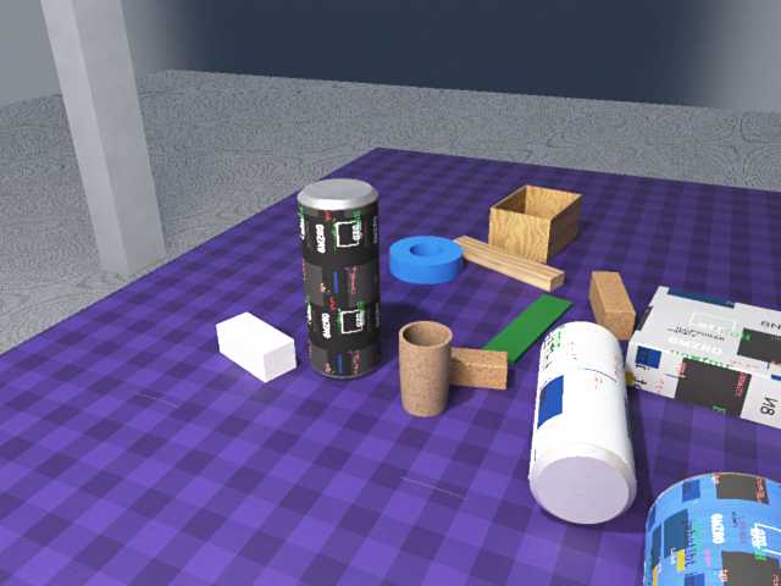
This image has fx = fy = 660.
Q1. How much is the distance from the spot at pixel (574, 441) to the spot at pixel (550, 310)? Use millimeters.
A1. 233 mm

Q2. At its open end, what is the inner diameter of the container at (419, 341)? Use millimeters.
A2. 29 mm

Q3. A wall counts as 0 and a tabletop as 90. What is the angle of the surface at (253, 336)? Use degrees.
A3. 90°

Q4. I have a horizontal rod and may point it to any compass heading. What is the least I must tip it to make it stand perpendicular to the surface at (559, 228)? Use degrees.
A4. 0°

